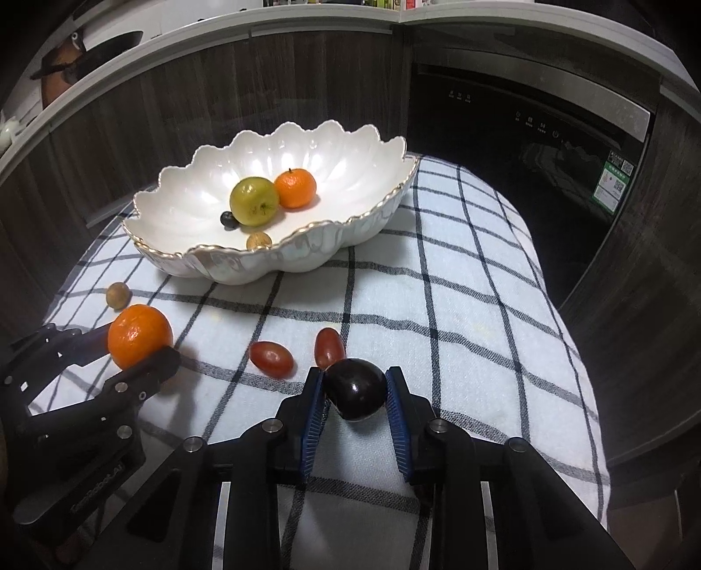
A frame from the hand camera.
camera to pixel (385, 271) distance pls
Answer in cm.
Its depth is about 21.1 centimetres.
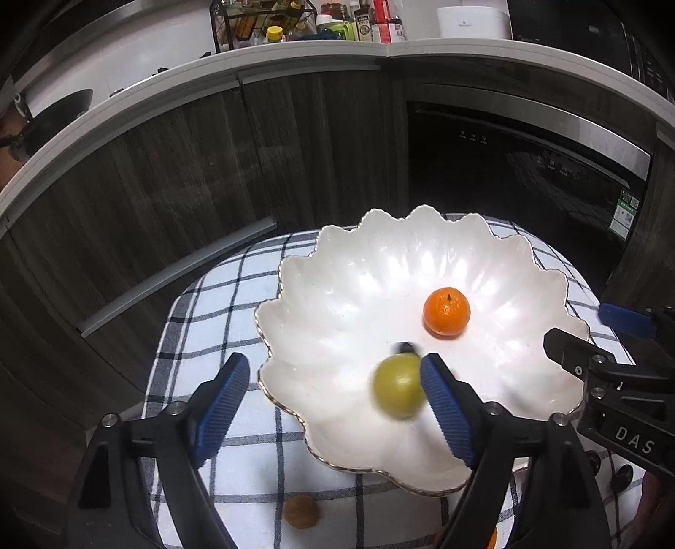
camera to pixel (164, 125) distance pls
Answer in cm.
Its depth is about 32.9 centimetres.
